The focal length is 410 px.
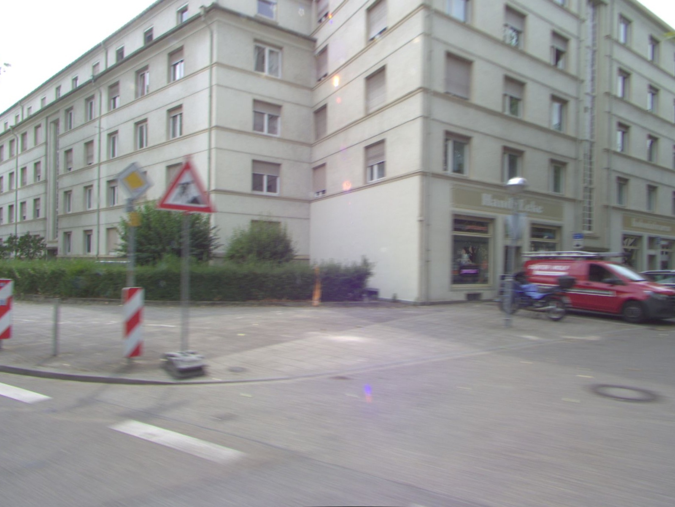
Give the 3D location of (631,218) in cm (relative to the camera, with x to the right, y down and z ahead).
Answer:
(1725, -196, 2373)

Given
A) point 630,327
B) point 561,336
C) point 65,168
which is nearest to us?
point 561,336

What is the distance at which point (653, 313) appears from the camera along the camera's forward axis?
11649 mm

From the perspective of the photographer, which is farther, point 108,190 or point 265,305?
point 108,190

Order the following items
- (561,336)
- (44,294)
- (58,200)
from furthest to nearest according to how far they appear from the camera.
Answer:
(58,200), (44,294), (561,336)

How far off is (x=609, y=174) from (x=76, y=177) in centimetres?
3561

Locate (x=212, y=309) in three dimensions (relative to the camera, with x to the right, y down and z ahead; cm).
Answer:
(-377, 163, 1266)

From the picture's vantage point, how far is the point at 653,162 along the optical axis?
2612 cm

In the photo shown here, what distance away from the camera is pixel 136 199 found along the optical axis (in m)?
6.41

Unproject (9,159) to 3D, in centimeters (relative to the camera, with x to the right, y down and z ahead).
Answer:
(-3242, -887, 4244)

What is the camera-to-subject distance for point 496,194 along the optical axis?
17.6 meters

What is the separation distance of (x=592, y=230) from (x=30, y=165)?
44975 millimetres

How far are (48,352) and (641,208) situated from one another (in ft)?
96.6

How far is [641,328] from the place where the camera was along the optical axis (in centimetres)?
1119

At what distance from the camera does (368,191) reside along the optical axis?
18401 millimetres

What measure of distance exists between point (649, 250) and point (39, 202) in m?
46.8

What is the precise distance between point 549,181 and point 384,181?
28.1ft

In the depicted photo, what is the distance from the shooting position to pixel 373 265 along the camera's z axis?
14.6 metres

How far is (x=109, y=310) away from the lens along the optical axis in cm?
1278

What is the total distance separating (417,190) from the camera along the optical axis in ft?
51.3

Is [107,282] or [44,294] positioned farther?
[44,294]

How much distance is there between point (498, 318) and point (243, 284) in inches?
323

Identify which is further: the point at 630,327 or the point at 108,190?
the point at 108,190
